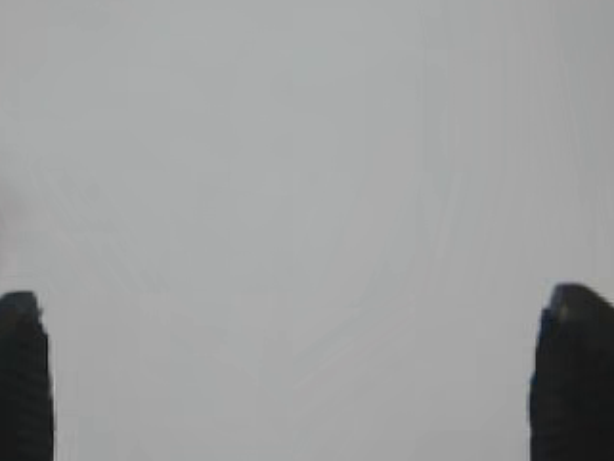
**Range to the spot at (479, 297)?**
378 mm

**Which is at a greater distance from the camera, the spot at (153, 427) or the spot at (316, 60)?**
The spot at (316, 60)

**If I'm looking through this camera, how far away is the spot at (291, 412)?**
355 mm

